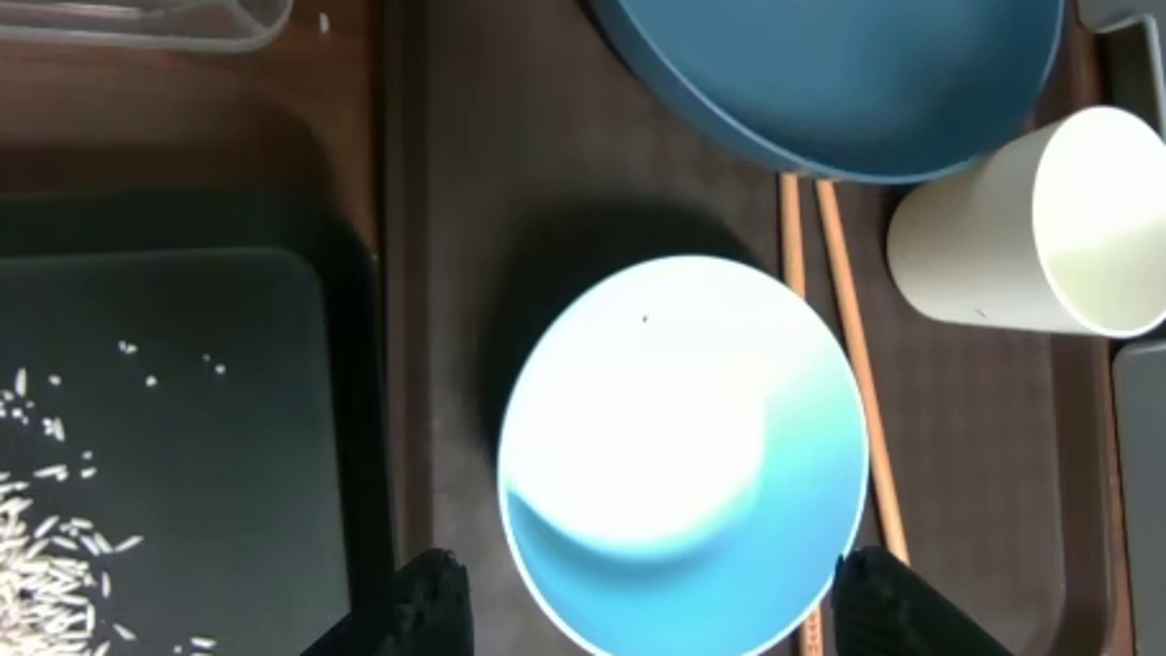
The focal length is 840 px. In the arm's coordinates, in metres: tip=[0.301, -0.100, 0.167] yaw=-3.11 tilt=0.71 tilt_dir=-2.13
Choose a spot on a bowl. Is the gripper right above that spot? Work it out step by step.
Bowl: pixel (682, 439)
Going straight down, the gripper lands at: (396, 467)
Error right in the image ≈ 0.095 m
Error up in the image ≈ 0.007 m
Image right, in the arm's axes = (cos(yaw), sin(yaw)) = (cos(-3.11), sin(-3.11)) = (-1.000, -0.032)
Image up, in the arm's axes = (-sin(yaw), cos(yaw)) = (0.032, -1.000)
Move = error right * image right + error up * image up = 0.095 * (-1.000, -0.032) + 0.007 * (0.032, -1.000) = (-0.095, -0.010) m
Target = tip + move = (0.301, -0.100) + (-0.095, -0.010) = (0.206, -0.110) m
Length of the move = sqrt((-0.095)^2 + (-0.010)^2) = 0.096 m
Lined up (within 0.02 m)? 0.096 >= 0.02, so no
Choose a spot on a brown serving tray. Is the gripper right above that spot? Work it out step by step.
Brown serving tray: pixel (552, 180)
Going straight down, the gripper lands at: (396, 467)
Error right in the image ≈ 0.046 m
Error up in the image ≈ 0.093 m
Image right, in the arm's axes = (cos(yaw), sin(yaw)) = (cos(-3.11), sin(-3.11)) = (-1.000, -0.032)
Image up, in the arm's axes = (-sin(yaw), cos(yaw)) = (0.032, -1.000)
Move = error right * image right + error up * image up = 0.046 * (-1.000, -0.032) + 0.093 * (0.032, -1.000) = (-0.043, -0.094) m
Target = tip + move = (0.301, -0.100) + (-0.043, -0.094) = (0.258, -0.194) m
Length of the move = sqrt((-0.043)^2 + (-0.094)^2) = 0.103 m
Lined up (within 0.02 m)? 0.103 >= 0.02, so no
